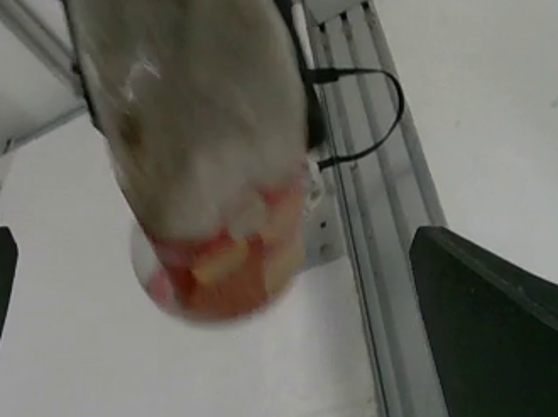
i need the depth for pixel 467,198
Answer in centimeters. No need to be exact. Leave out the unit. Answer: 55
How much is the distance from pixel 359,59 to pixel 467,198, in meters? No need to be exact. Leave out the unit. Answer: 0.24
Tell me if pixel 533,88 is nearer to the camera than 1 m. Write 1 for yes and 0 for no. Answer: 1
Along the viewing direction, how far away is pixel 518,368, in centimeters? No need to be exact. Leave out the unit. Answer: 10
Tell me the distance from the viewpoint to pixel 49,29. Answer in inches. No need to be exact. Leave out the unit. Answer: 35
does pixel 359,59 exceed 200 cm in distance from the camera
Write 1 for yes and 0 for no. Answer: 0
